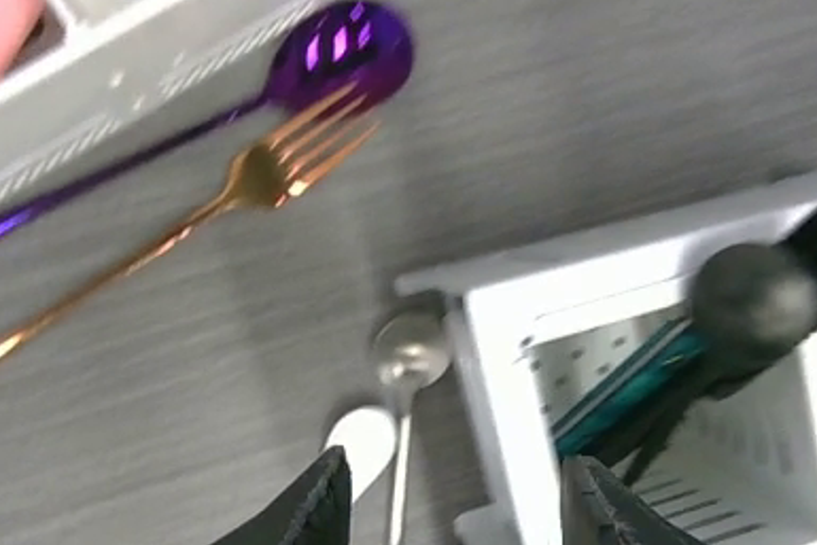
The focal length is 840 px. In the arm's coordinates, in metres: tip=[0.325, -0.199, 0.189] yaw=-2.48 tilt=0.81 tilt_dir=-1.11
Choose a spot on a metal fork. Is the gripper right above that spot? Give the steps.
Metal fork: at (274, 172)
Spot straight below the gripper: (373, 371)
Offset right in the image ≈ -0.035 m
Offset up in the image ≈ 0.073 m
Image right, in the arm's axes = (cos(yaw), sin(yaw)) = (cos(-2.48), sin(-2.48)) = (-0.789, -0.614)
Image up, in the arm's axes = (-sin(yaw), cos(yaw)) = (0.614, -0.789)
Move = offset right * image right + offset up * image up = -0.035 * (-0.789, -0.614) + 0.073 * (0.614, -0.789) = (0.072, -0.036) m
Goal = tip + move = (0.325, -0.199) + (0.072, -0.036) = (0.397, -0.235) m
Length of the move = sqrt(0.072^2 + (-0.036)^2) = 0.080 m
Lined up (within 0.02 m)? 0.080 >= 0.02, so no
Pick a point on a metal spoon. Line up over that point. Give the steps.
Metal spoon: at (410, 348)
Spot straight below the gripper: (373, 371)
Offset right in the image ≈ 0.013 m
Offset up in the image ≈ 0.009 m
Image right, in the arm's axes = (cos(yaw), sin(yaw)) = (cos(-2.48), sin(-2.48)) = (-0.789, -0.614)
Image up, in the arm's axes = (-sin(yaw), cos(yaw)) = (0.614, -0.789)
Move = offset right * image right + offset up * image up = 0.013 * (-0.789, -0.614) + 0.009 * (0.614, -0.789) = (-0.005, -0.015) m
Goal = tip + move = (0.325, -0.199) + (-0.005, -0.015) = (0.320, -0.214) m
Length of the move = sqrt((-0.005)^2 + (-0.015)^2) = 0.016 m
Already lined up (within 0.02 m)? 0.016 < 0.02, so yes
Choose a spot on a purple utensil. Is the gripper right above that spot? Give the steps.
Purple utensil: at (355, 41)
Spot straight below the gripper: (373, 371)
Offset right in the image ≈ -0.007 m
Offset up in the image ≈ 0.116 m
Image right, in the arm's axes = (cos(yaw), sin(yaw)) = (cos(-2.48), sin(-2.48)) = (-0.789, -0.614)
Image up, in the arm's axes = (-sin(yaw), cos(yaw)) = (0.614, -0.789)
Move = offset right * image right + offset up * image up = -0.007 * (-0.789, -0.614) + 0.116 * (0.614, -0.789) = (0.077, -0.087) m
Goal = tip + move = (0.325, -0.199) + (0.077, -0.087) = (0.402, -0.286) m
Length of the move = sqrt(0.077^2 + (-0.087)^2) = 0.116 m
Lined up (within 0.02 m)? 0.116 >= 0.02, so no
